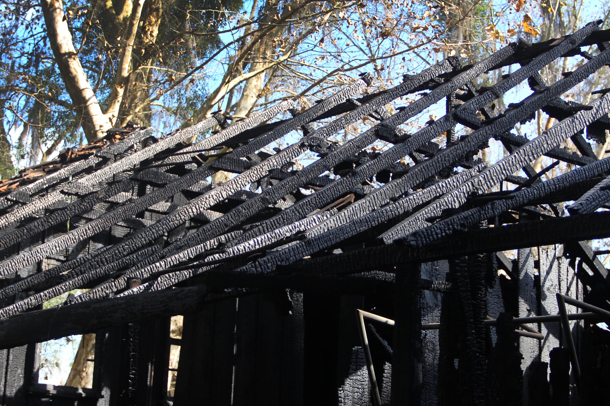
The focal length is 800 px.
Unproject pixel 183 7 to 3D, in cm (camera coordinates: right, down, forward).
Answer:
(-325, -526, 2173)

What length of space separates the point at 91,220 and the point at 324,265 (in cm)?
438

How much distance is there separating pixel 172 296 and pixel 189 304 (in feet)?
0.60

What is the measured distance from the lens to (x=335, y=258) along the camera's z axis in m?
4.61

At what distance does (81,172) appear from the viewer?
1009 centimetres

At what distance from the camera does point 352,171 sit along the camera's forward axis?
7.17 meters

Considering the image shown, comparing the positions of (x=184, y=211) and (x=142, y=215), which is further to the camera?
(x=142, y=215)

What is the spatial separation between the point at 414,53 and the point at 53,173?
13251 mm

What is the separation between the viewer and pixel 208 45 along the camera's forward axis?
22428mm

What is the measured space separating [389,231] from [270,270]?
0.73m

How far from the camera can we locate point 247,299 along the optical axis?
9.75 m

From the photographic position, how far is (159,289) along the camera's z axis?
5608mm

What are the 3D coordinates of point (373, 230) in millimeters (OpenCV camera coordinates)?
(542, 219, 6340)

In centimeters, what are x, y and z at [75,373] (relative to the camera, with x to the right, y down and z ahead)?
(-524, 390, 1852)

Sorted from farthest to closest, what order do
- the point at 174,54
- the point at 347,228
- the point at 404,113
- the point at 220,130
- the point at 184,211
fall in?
the point at 174,54 > the point at 220,130 > the point at 404,113 > the point at 184,211 > the point at 347,228

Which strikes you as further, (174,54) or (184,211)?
(174,54)

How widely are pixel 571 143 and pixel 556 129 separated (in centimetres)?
2549

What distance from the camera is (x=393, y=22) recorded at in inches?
822

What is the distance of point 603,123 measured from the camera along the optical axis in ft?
26.1

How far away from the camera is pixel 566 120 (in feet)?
19.9

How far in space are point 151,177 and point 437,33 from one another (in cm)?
1335

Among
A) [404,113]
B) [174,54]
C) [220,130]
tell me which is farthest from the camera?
[174,54]

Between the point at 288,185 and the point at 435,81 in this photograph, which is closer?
the point at 288,185
